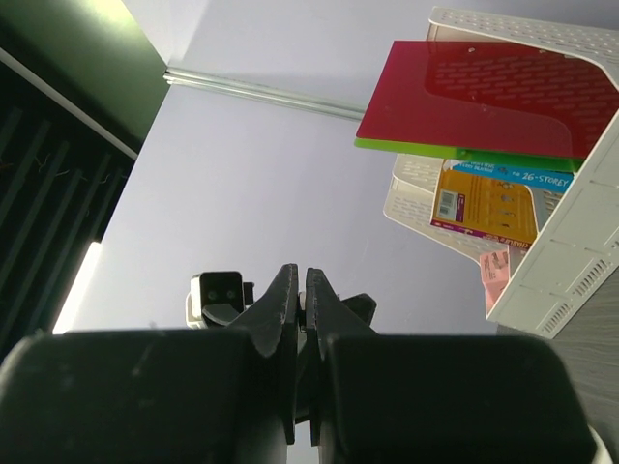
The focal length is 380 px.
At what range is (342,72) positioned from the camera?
796mm

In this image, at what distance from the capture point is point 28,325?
2.028 meters

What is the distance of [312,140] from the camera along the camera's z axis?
91.4cm

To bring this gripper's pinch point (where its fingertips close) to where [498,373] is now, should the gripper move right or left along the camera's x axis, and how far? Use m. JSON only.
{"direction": "right", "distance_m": 0.019}

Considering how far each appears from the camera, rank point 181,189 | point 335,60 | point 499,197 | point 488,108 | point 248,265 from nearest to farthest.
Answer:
point 488,108, point 499,197, point 335,60, point 248,265, point 181,189

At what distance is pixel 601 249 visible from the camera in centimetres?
40.7

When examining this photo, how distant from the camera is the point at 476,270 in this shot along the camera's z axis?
791 mm

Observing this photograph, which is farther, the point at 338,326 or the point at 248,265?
the point at 248,265

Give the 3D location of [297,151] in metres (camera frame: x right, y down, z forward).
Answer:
(-0.033, -0.194, 0.913)

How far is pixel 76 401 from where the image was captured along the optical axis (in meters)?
0.031

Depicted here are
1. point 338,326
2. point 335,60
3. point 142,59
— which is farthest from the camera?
point 142,59

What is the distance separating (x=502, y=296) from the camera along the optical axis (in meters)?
0.493

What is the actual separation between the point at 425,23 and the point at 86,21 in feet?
4.261

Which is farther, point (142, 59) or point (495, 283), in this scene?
point (142, 59)

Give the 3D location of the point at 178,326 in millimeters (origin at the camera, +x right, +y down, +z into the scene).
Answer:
(-301, 215, 858)

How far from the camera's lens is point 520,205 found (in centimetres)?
53.5

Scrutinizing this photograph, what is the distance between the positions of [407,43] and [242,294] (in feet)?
1.463

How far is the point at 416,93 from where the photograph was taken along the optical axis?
1.586 feet

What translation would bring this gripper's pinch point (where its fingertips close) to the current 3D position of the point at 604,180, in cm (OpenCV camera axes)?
(28.5, -6.8, 21.2)

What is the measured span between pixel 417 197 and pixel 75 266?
2.239m

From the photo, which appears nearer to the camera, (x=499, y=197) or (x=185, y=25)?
(x=499, y=197)

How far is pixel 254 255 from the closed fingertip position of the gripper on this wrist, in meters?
0.730

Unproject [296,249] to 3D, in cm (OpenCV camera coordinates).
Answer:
(-3.3, 4.1, 85.7)

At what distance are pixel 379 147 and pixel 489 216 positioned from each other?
21.1 cm

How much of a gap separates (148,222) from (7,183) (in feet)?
4.611

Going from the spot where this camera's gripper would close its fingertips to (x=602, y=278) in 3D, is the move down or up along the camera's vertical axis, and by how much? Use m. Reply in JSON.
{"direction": "down", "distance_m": 0.036}

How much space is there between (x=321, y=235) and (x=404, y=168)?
274mm
